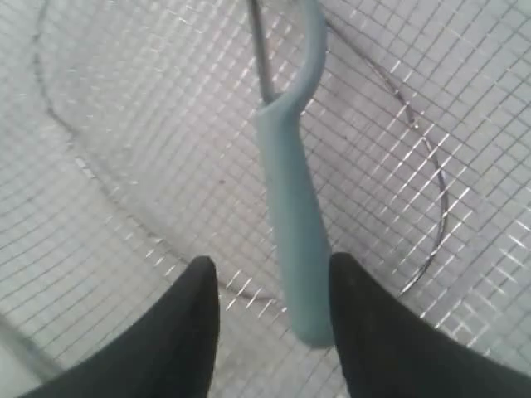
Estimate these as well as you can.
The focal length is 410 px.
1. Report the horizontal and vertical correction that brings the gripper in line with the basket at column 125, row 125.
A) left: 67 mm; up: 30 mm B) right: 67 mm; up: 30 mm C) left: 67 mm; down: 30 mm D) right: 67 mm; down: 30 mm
A
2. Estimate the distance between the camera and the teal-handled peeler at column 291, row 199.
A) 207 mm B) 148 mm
B
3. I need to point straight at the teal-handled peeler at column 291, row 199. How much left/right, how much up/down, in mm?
Right: 9 mm; up: 16 mm
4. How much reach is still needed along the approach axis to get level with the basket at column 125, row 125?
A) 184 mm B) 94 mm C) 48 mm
B
